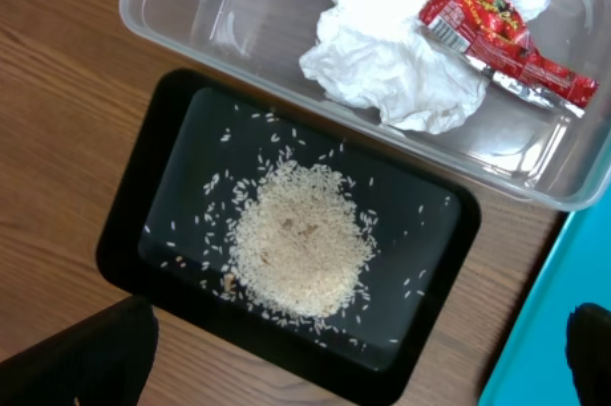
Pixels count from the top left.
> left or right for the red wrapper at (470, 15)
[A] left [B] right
B
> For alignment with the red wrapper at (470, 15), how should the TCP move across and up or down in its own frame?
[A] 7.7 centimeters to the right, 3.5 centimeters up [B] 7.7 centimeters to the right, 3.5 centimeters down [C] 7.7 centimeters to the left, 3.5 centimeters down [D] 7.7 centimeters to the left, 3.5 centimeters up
A
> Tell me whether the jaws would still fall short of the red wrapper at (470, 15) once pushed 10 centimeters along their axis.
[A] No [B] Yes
B
